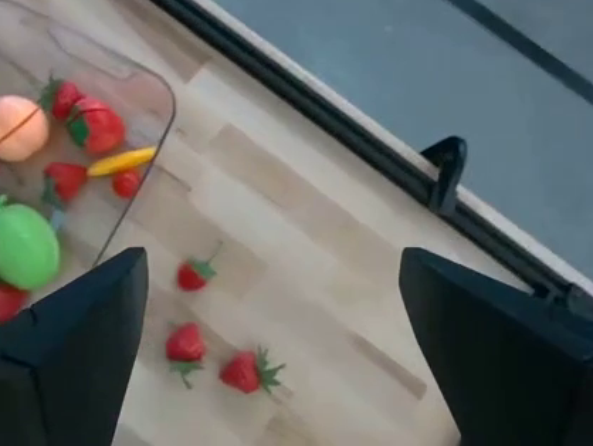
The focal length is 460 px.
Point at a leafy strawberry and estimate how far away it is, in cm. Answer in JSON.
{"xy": [247, 374], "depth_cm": 37.0}
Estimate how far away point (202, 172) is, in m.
0.433
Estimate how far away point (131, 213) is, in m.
0.415
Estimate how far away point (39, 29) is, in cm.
44.5
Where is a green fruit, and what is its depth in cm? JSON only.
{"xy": [20, 237], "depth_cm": 35.9}
